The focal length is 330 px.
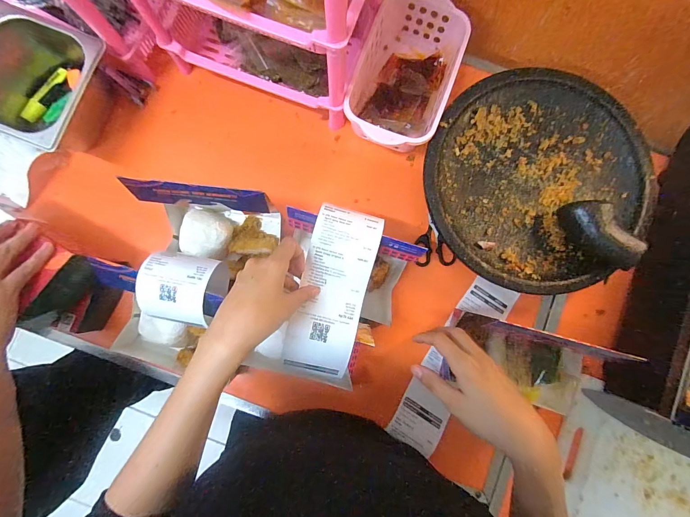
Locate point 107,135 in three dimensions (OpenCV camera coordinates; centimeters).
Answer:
(-39.8, -20.5, 55.8)

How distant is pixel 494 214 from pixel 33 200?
2.413 ft

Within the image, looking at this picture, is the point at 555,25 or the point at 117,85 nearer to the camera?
the point at 117,85

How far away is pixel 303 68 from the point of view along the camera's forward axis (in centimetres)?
54.1

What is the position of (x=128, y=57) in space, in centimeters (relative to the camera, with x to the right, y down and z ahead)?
(-32.8, -30.4, 50.5)

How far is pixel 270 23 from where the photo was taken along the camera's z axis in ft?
1.247

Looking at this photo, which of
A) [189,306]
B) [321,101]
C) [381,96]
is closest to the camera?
[189,306]

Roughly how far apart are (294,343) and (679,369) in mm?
490

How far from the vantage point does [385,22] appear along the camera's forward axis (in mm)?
554

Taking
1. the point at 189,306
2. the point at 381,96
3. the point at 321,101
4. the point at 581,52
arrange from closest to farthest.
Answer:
the point at 189,306 < the point at 321,101 < the point at 381,96 < the point at 581,52

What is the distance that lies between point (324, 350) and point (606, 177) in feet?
1.723

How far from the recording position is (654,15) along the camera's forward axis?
525 millimetres

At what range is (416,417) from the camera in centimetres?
51.1

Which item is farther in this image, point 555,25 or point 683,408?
point 555,25

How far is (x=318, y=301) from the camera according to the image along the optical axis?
0.391 m

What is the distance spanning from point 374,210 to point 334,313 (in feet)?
0.787

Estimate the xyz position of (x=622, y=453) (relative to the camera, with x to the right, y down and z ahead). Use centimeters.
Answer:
(43.2, 30.4, 51.9)

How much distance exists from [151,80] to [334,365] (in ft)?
1.773

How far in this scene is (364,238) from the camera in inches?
15.46

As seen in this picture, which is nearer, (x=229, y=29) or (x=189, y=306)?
(x=189, y=306)

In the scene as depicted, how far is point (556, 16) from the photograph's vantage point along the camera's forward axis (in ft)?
1.920

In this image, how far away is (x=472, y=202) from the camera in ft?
1.751

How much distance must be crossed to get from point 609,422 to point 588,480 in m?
0.097
